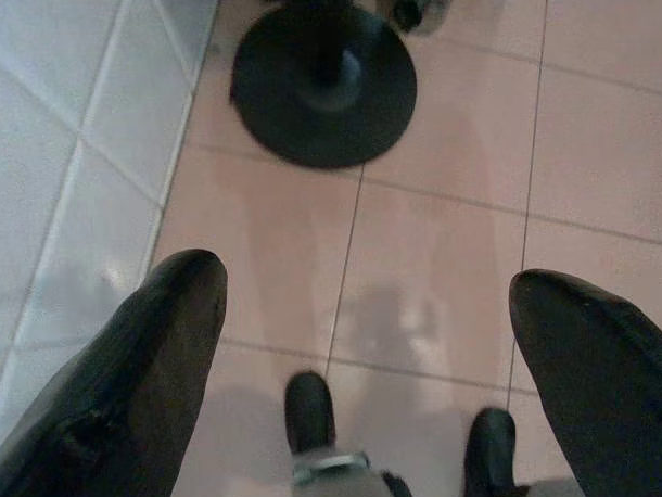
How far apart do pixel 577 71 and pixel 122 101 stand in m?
0.731

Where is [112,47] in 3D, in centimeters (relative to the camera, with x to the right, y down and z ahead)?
(-20.7, -19.1, 42.2)

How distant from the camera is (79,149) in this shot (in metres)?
0.402

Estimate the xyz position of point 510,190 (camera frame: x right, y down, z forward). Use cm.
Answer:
(29.5, -9.5, 71.4)

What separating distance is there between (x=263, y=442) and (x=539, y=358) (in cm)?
60.8

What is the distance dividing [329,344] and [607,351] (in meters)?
0.602

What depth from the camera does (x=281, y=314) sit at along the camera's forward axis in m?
0.653

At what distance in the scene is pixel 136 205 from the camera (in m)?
0.559

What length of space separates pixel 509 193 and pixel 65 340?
2.112 feet

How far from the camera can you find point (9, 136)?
0.317m

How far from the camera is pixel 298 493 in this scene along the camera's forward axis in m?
0.309

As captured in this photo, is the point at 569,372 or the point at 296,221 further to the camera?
the point at 296,221

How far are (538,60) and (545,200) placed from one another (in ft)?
0.826

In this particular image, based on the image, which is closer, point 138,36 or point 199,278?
point 199,278

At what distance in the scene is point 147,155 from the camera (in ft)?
1.852

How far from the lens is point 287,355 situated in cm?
64.8

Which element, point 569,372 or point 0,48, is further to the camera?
point 0,48

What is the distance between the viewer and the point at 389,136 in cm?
69.7

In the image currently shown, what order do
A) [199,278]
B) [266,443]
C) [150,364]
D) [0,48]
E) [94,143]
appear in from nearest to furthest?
[150,364], [199,278], [0,48], [94,143], [266,443]

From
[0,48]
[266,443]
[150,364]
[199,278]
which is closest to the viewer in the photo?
[150,364]

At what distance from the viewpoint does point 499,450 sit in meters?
0.622

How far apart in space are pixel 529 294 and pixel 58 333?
0.453 m

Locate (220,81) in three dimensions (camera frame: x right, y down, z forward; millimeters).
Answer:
(-173, -262, 698)
